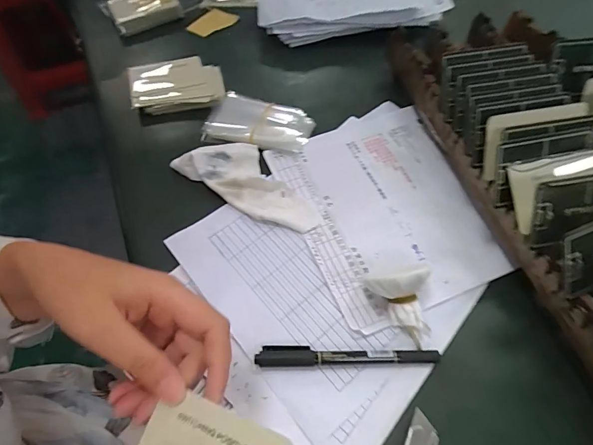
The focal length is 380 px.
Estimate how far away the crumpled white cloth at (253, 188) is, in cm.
37.6
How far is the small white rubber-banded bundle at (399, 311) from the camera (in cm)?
29.0
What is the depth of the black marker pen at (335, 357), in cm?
29.0
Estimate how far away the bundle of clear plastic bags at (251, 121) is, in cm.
42.0
